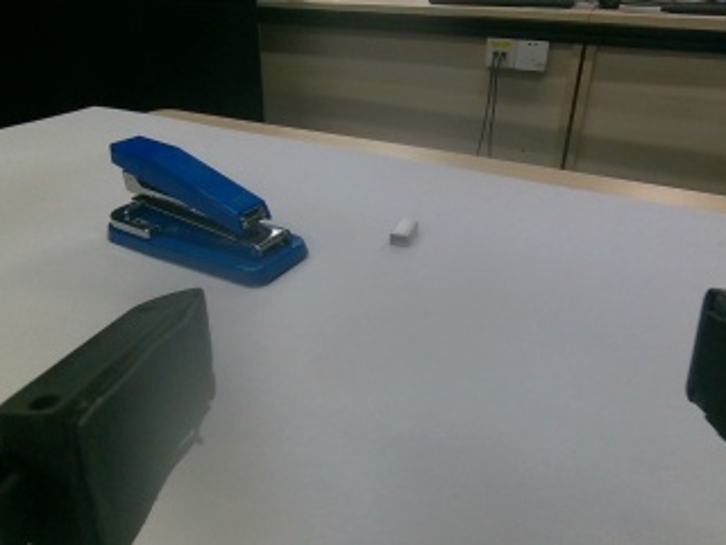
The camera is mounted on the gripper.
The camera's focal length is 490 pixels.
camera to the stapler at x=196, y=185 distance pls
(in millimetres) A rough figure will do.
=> About 293 millimeters.
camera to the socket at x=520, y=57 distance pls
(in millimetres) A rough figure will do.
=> About 1345 millimeters.
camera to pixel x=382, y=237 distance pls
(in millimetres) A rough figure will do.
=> About 325 millimeters.
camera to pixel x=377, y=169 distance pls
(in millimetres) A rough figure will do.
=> About 435 millimeters.
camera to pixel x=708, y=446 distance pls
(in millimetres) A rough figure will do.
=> About 173 millimeters.
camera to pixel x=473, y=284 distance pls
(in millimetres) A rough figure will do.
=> About 274 millimeters.
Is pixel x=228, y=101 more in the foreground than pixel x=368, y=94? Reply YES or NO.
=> YES.
